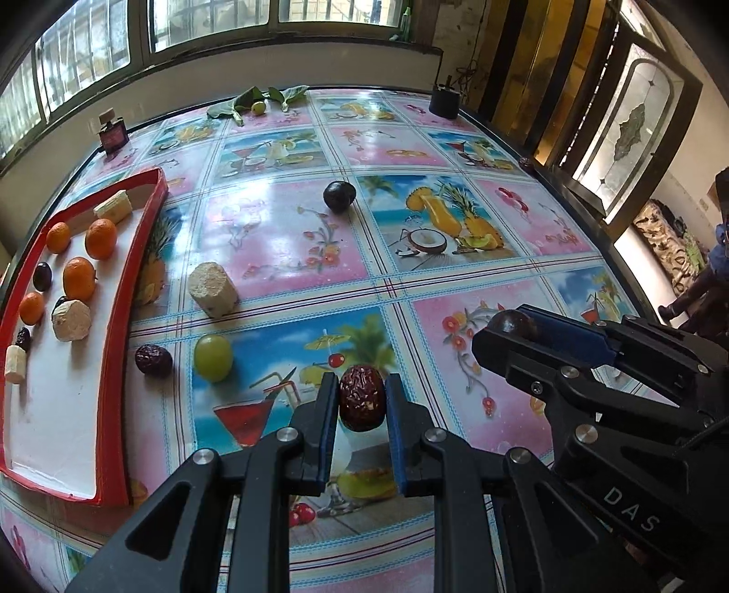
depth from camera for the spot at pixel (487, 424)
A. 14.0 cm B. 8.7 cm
A.

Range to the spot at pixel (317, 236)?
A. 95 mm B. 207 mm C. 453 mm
B.

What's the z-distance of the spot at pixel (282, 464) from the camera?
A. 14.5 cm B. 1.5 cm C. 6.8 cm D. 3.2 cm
C.

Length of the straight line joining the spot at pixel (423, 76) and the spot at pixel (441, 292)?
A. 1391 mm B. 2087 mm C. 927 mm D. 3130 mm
A.

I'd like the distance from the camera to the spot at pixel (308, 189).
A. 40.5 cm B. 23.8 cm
B.

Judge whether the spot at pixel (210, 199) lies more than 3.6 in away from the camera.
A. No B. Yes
B.

